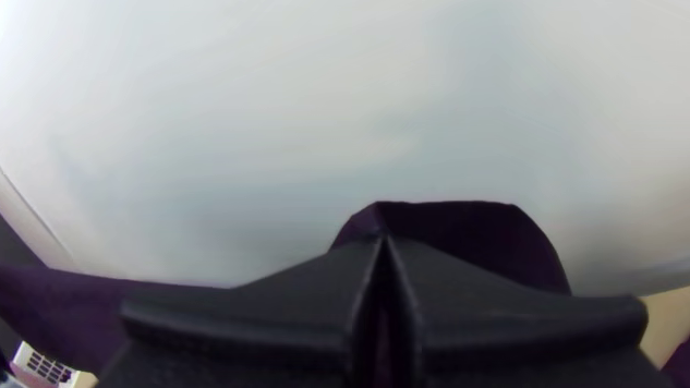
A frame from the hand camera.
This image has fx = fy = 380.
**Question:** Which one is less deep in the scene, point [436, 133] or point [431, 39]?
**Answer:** point [431, 39]

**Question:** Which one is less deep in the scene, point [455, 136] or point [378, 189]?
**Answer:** point [455, 136]

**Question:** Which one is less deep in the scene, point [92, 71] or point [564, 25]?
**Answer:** point [564, 25]

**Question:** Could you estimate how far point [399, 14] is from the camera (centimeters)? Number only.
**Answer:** 25.7

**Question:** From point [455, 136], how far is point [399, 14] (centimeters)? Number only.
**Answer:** 12.3

